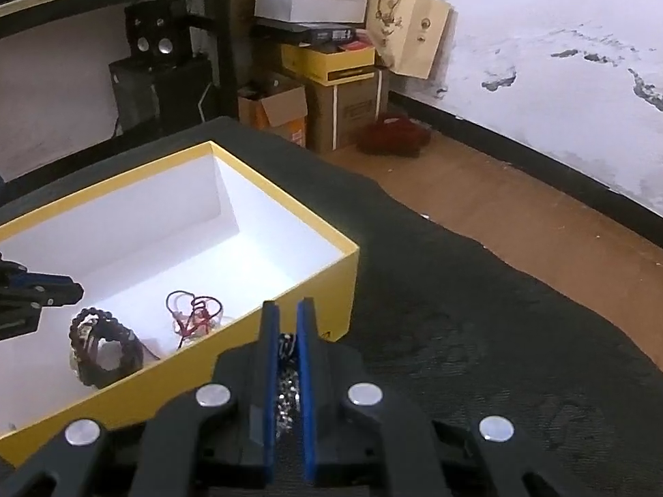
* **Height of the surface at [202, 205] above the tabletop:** 3.2 cm
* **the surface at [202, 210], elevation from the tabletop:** 2.6 cm
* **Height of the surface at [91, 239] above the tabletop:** 4.7 cm
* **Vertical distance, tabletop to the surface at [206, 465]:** 24.8 cm
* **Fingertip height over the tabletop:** 21.8 cm
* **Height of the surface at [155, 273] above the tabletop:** 0.0 cm
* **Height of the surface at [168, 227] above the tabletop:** 2.2 cm
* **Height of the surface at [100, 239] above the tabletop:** 4.3 cm
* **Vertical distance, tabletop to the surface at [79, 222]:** 7.5 cm
